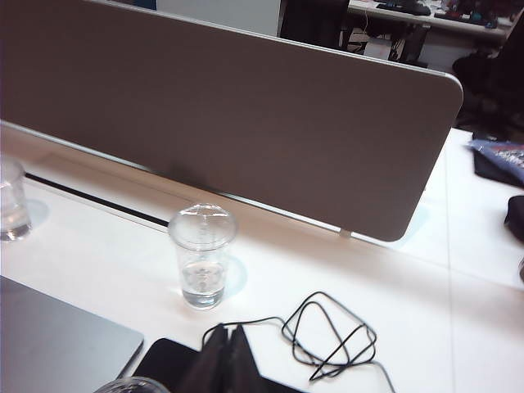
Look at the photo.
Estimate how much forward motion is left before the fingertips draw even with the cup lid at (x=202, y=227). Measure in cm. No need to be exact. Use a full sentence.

The along-axis distance from the fingertips to the cup lid at (x=202, y=227) works out to 35 cm.

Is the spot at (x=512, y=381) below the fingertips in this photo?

Yes.

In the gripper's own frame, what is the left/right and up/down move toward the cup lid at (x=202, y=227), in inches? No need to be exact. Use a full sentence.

Aligning the claw with the cup lid at (x=202, y=227) in the gripper's own frame takes 3 in left and 9 in down.

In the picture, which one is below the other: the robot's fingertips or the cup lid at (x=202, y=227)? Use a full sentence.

The robot's fingertips appear below the cup lid at (x=202, y=227) in the picture.

